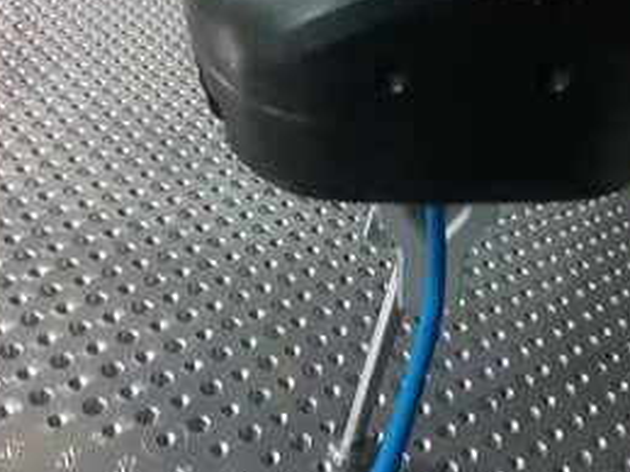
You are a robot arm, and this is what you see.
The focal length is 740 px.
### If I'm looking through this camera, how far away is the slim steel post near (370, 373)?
26.2 centimeters.

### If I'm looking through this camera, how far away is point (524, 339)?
36.5 centimeters.

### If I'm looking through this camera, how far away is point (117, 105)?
49.3 centimeters.

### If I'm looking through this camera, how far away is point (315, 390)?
31.4 centimeters.

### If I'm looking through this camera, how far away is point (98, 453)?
27.3 centimeters.

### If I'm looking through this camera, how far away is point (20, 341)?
31.2 centimeters.

